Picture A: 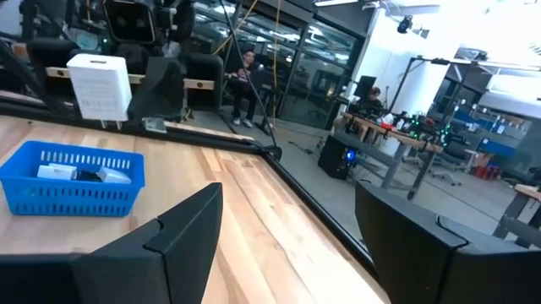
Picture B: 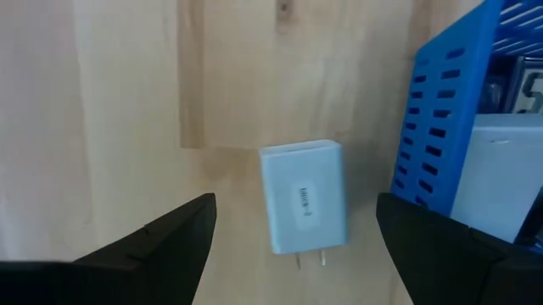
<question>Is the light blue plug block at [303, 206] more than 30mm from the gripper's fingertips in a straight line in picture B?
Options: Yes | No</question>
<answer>No</answer>
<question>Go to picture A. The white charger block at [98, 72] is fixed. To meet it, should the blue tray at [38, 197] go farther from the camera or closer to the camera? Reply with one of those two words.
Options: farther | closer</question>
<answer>closer</answer>
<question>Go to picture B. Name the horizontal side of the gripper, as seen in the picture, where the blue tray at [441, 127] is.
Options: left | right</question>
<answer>right</answer>
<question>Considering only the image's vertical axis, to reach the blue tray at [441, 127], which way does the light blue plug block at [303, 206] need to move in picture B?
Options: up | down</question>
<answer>up</answer>
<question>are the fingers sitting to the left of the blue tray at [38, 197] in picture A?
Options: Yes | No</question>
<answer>No</answer>
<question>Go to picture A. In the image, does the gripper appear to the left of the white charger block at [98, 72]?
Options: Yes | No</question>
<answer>No</answer>
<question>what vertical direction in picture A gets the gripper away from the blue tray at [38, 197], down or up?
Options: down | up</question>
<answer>up</answer>
